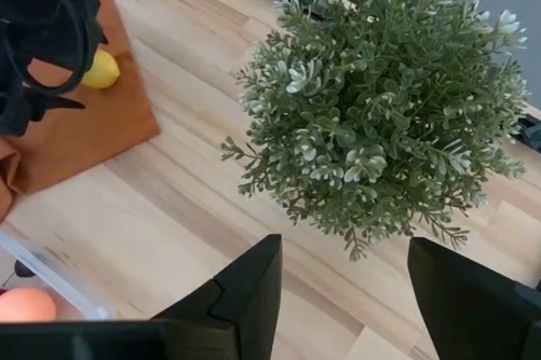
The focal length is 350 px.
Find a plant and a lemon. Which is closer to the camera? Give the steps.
Plant: pixel (382, 97), depth ≈ 16.8 cm
Lemon: pixel (102, 75), depth ≈ 37.8 cm
Compare the depths: 16.8 < 37.8
Answer: plant
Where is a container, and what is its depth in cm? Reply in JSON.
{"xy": [83, 301], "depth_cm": 31.9}
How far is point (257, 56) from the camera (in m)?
0.22
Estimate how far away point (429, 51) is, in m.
0.17
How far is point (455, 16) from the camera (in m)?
0.17
